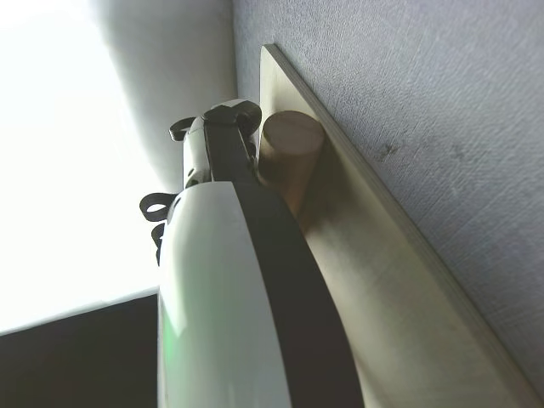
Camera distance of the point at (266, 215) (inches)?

2.8 inches

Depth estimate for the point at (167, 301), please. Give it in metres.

0.061 metres

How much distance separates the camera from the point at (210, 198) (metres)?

0.073 metres

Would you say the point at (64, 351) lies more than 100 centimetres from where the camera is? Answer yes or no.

no

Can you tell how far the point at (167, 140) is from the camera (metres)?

0.288 metres

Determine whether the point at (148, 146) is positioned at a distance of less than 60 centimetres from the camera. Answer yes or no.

yes

